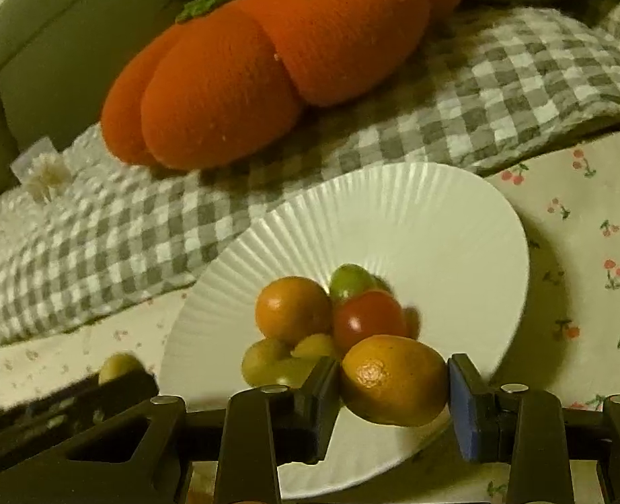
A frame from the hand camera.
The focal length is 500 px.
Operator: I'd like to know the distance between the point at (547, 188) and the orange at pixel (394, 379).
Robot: 0.192 metres.
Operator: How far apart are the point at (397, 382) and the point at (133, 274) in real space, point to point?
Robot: 0.337 metres.
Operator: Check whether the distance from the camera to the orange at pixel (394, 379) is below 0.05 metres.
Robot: No.
